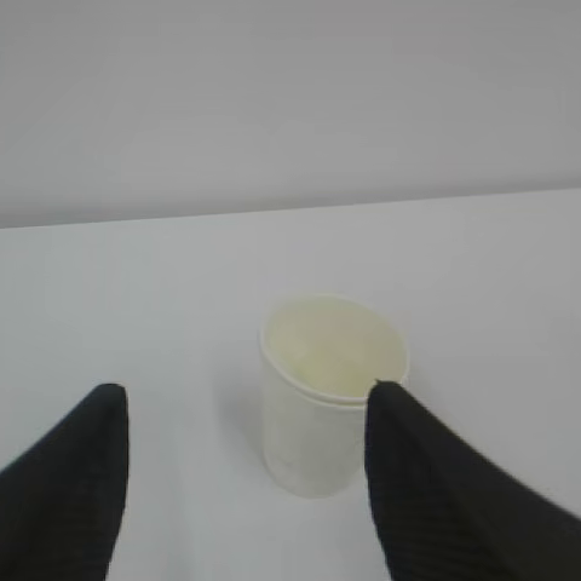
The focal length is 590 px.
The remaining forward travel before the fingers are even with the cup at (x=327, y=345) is 17.0 cm.
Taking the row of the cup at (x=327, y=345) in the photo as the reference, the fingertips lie below it.
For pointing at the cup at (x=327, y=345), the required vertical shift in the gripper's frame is down.
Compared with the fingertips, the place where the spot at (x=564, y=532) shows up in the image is lower.
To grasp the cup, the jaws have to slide right.
